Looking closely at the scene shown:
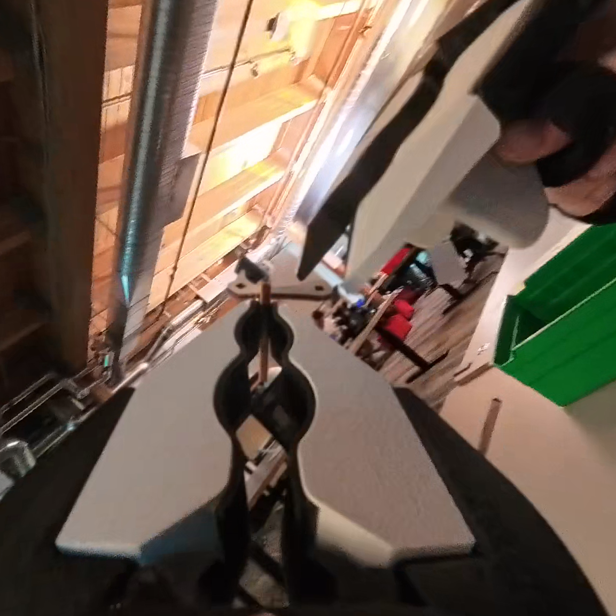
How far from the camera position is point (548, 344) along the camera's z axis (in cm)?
53.1

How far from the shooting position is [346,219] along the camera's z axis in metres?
0.197

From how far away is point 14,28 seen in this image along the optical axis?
2399 mm

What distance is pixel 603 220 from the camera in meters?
0.209

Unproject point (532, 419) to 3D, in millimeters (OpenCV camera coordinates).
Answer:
(299, 157, 602)

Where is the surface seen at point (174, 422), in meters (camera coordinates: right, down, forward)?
(-0.027, 0.023, 0.082)

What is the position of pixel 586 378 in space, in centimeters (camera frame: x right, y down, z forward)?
(32.5, 8.9, 53.7)

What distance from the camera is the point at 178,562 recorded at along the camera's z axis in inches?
2.37

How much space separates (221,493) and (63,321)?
4810mm

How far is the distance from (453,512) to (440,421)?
0.87 inches

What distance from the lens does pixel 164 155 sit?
10.091ft

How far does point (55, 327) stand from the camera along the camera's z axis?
438.4cm

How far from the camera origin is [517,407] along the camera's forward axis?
0.659 meters

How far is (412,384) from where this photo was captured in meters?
4.033
